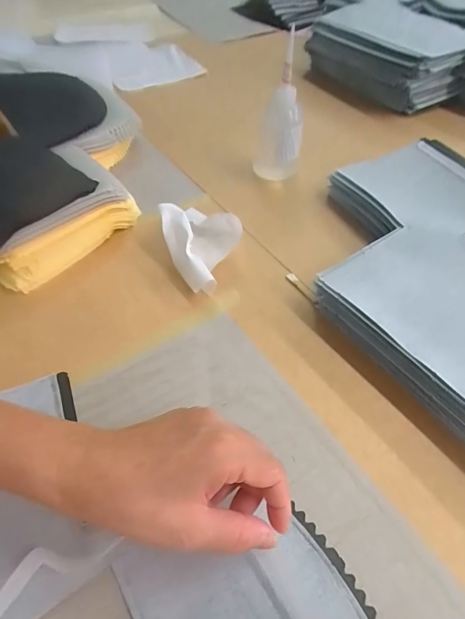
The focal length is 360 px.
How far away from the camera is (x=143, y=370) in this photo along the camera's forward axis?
1.089ft

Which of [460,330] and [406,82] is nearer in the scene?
[460,330]

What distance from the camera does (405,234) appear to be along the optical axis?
0.407m

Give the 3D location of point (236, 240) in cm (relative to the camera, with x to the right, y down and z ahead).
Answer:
(0.4, -7.8, 40.8)

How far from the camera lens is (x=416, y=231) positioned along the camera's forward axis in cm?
41.1

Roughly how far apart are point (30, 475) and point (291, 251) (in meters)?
0.423

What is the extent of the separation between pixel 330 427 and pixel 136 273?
0.861ft

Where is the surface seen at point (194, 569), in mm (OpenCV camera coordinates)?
(-25, 174, 242)

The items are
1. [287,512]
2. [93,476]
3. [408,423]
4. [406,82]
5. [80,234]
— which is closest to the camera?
[93,476]

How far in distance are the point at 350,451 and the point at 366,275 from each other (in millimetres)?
170

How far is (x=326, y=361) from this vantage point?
1.155 feet

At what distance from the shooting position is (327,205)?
50.6cm

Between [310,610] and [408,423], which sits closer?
[310,610]

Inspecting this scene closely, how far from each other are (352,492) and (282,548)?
6.9cm

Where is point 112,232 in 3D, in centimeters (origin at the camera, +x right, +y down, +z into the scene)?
(-14.5, -9.4, 43.8)

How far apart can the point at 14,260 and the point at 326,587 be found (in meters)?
0.393

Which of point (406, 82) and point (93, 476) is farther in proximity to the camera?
point (406, 82)

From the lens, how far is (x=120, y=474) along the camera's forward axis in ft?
0.641

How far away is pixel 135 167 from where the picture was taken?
57.2 centimetres

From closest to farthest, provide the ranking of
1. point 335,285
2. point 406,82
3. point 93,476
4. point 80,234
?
1. point 93,476
2. point 335,285
3. point 80,234
4. point 406,82

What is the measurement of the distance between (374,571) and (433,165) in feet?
1.535

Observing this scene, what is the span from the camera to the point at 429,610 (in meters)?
0.236

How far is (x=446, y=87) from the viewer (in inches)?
25.73
